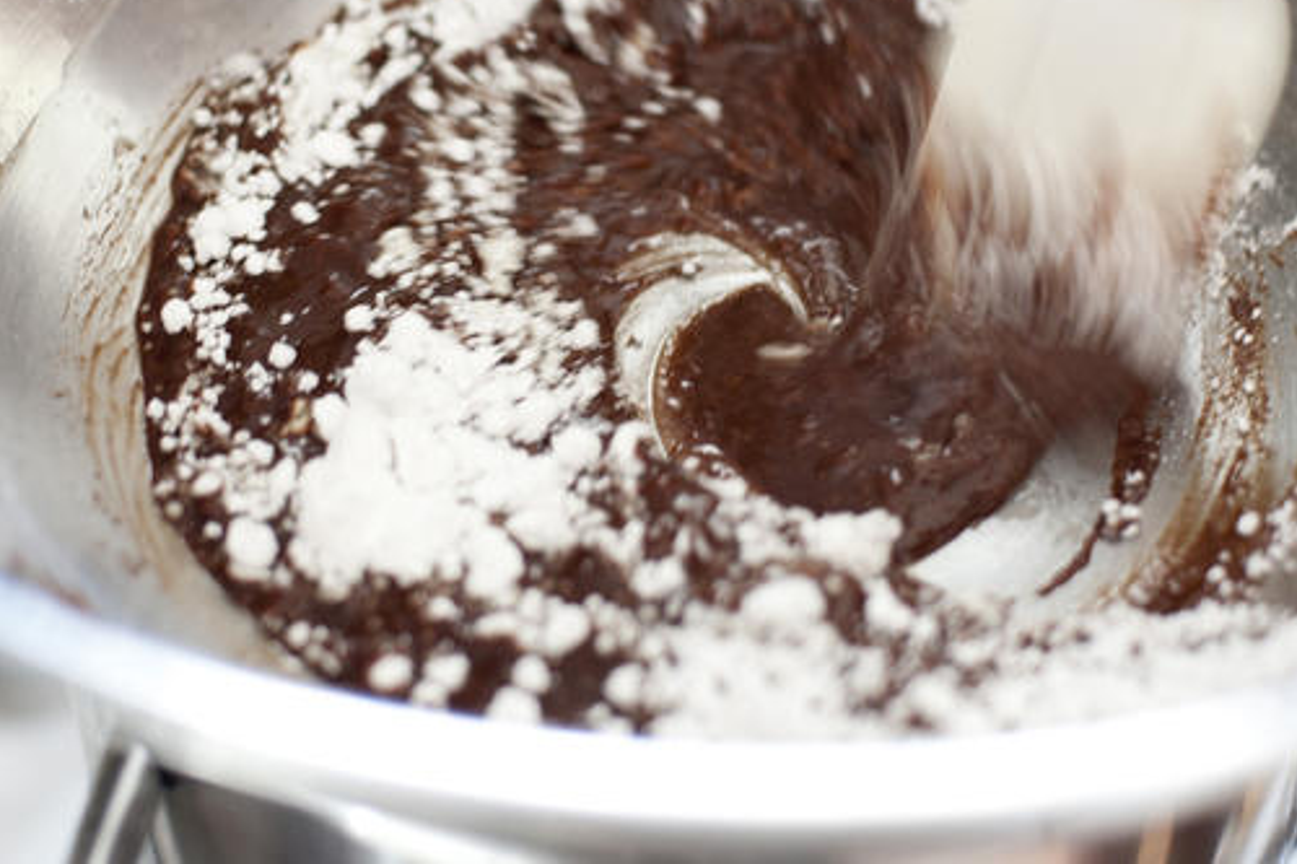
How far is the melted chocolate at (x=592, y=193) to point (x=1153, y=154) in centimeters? It comes to 8.5 centimeters.
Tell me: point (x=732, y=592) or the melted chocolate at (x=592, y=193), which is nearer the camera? Point (x=732, y=592) sits closer.
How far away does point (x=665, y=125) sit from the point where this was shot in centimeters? Approximately 38.6 centimeters.
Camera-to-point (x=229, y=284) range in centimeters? It's roughly 35.6 centimeters from the lens.
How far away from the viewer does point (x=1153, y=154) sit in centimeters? 34.4 centimeters, roughly.
